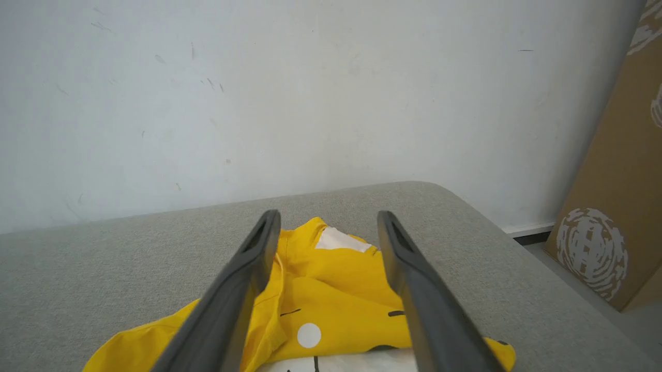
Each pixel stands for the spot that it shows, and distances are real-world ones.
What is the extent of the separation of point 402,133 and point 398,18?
8.76 inches

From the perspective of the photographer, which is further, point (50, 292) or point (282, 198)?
point (282, 198)

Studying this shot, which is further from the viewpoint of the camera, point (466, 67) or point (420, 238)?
point (466, 67)

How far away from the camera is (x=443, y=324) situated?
0.061 meters

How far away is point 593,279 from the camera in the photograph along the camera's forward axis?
2.007ft

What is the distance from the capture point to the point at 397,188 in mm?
491

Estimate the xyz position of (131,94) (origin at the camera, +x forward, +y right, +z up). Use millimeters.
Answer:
(472, -374, 171)

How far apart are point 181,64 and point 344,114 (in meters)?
0.321

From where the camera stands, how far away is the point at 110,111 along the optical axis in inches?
18.99

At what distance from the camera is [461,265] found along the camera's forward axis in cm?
29.7

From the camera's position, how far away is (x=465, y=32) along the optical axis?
0.490 m

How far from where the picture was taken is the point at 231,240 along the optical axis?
35.3cm

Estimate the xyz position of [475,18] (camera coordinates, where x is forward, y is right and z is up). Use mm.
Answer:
(479, 281, 321)

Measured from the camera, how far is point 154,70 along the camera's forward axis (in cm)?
45.9

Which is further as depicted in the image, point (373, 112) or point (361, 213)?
point (373, 112)

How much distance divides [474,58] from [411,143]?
209 millimetres

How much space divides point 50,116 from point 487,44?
0.875 metres
